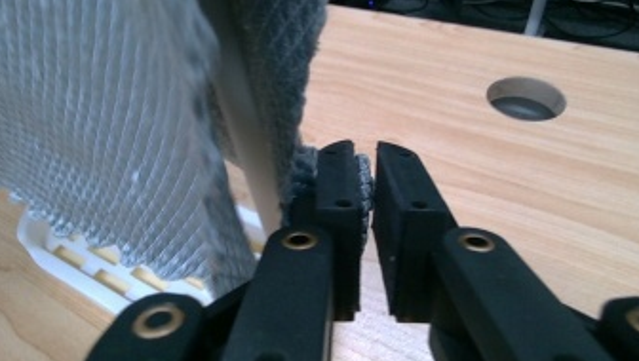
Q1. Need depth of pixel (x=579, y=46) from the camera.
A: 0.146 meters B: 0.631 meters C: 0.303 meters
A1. C

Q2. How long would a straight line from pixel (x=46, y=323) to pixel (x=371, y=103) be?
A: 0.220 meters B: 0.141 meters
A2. A

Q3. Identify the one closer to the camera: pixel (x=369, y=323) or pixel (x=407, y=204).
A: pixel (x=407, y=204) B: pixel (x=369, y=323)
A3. A

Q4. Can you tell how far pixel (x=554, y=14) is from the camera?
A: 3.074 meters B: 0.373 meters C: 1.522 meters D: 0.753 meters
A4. C

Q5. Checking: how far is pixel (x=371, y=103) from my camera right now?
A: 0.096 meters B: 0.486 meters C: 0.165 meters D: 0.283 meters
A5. D

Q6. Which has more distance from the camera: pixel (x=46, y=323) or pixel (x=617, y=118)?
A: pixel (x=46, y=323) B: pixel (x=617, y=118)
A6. B

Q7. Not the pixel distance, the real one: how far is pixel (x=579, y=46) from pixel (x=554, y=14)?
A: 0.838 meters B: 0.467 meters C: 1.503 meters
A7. C

